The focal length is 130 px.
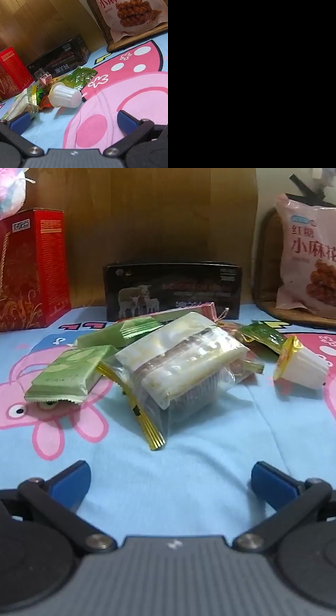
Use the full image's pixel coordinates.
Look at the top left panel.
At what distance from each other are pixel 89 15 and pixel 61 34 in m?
0.132

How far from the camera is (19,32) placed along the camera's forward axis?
49.5cm

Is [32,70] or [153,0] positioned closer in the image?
[153,0]

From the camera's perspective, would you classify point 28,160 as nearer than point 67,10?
Yes

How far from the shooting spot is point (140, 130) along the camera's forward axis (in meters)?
0.076

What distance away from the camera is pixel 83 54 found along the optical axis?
0.378 meters

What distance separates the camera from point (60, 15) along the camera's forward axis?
17.20 inches

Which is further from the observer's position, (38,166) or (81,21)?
(81,21)

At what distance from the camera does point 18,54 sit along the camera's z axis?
54.9cm

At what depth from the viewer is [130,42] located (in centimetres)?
30.8

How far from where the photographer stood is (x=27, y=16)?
451mm

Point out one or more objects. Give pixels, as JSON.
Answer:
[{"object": "white jelly cup", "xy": [65, 97]}]

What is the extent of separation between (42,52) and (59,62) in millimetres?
192

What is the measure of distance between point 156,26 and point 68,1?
303 millimetres

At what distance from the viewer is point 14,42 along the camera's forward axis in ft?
1.718

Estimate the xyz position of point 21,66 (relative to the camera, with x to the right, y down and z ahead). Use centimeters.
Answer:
(-25.7, -7.4, 49.8)

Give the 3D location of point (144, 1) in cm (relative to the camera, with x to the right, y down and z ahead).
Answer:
(17.1, -22.4, 28.1)

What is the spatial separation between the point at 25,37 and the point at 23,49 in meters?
0.061
